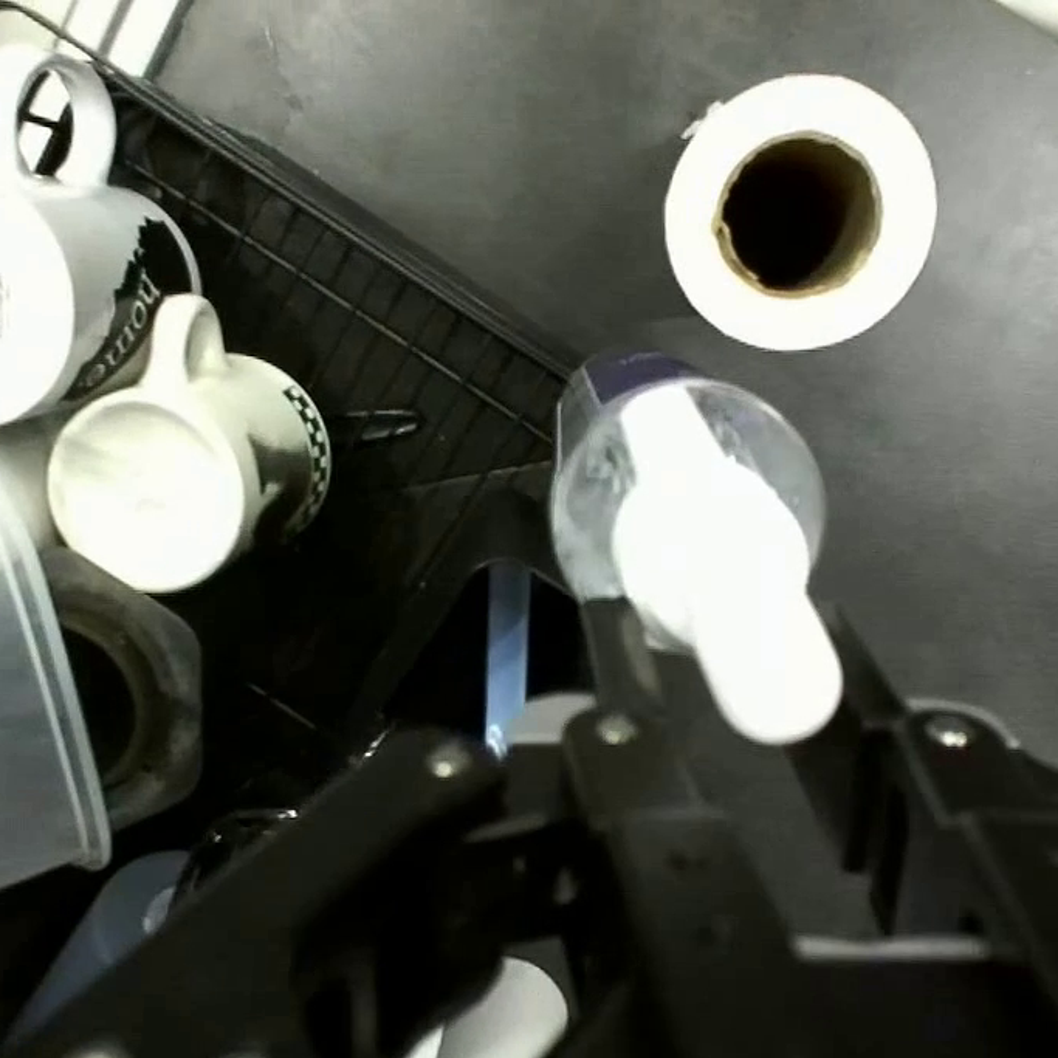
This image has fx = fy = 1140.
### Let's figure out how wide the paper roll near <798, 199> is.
Approximately 0.066 m

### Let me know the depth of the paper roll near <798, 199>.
Approximately 0.325 m

